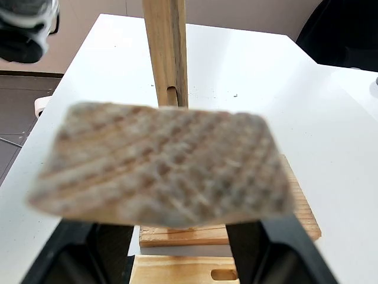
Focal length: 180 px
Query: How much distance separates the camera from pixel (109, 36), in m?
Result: 0.557 meters
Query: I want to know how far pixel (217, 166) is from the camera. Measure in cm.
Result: 7.1 centimeters
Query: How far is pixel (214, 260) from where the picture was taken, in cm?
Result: 20.2 centimeters
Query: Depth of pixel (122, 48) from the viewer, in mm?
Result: 520 millimeters
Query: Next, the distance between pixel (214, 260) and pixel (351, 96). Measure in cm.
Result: 59.4 centimeters
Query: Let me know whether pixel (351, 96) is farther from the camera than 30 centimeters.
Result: Yes
